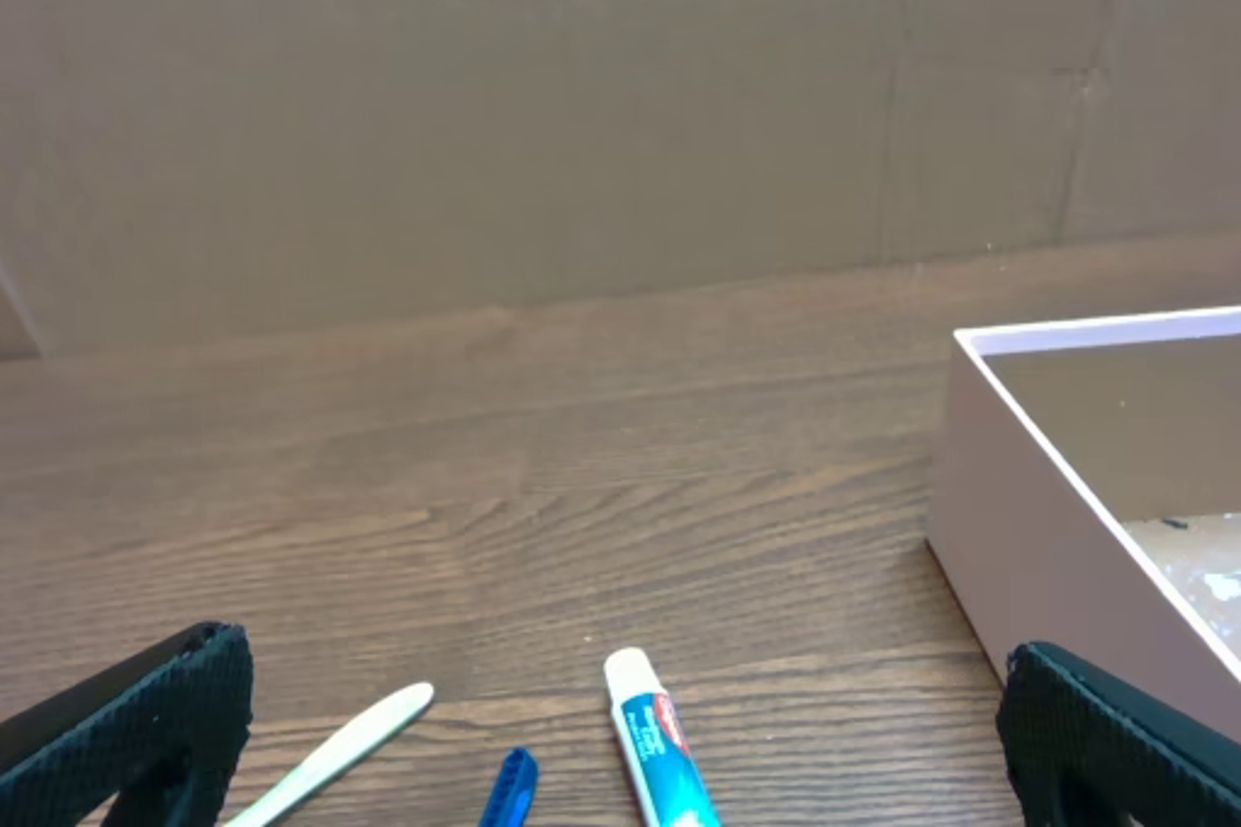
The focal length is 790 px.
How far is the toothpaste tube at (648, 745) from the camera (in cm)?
24.6
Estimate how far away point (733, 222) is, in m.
0.591
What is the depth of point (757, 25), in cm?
52.4
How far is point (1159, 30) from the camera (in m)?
0.544
